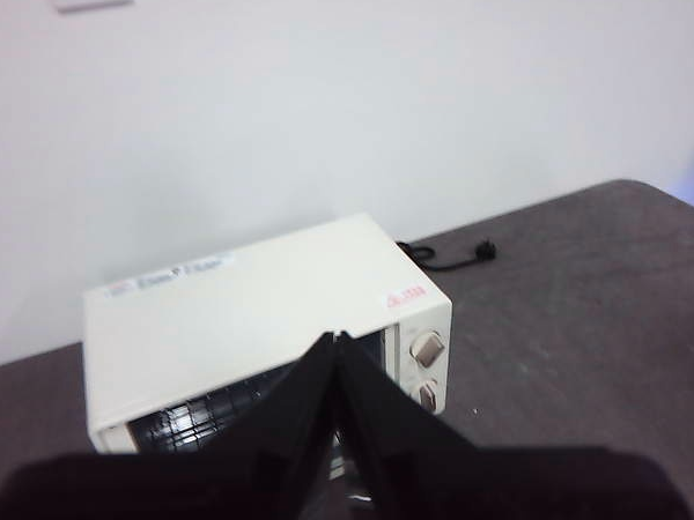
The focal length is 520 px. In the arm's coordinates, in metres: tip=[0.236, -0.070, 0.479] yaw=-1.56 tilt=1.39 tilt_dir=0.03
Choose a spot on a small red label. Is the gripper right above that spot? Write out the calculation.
Small red label: at (404, 301)
Spot straight below the gripper: below the image
Gap right in the image ≈ 0.053 m
Gap up in the image ≈ 0.347 m
Image right, in the arm's axes = (cos(yaw), sin(yaw)) = (cos(-1.56), sin(-1.56)) = (0.011, -1.000)
Image up, in the arm's axes = (-sin(yaw), cos(yaw)) = (1.000, 0.011)
Move = gap right × image right + gap up × image up = 0.053 × (0.011, -1.000) + 0.347 × (1.000, 0.011) = (0.348, -0.049) m
New position = tip + move = (0.236, -0.070) + (0.348, -0.049) = (0.584, -0.119) m
Length of the move = √(0.348² + (-0.049)²) = 0.351 m
Lined up (within 0.02 m)? 0.351 ≥ 0.02, so no
